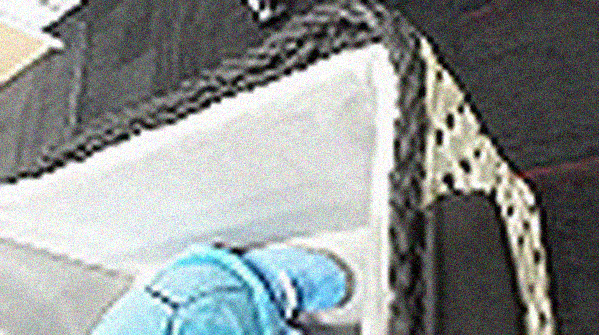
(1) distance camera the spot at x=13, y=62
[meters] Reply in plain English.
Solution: Somewhere near 2.44 m.
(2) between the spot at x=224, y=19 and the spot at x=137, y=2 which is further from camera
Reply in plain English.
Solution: The spot at x=137, y=2, it's more distant.
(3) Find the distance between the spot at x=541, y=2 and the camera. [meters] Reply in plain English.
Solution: It's about 0.80 m away.
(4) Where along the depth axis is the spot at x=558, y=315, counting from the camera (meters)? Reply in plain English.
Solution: 0.65 m or so.
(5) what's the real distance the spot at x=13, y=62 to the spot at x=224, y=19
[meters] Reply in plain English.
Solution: ~1.60 m
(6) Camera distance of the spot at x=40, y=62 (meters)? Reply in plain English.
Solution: 2.21 m from the camera.
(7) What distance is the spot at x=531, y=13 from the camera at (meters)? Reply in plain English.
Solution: Close to 0.81 m.
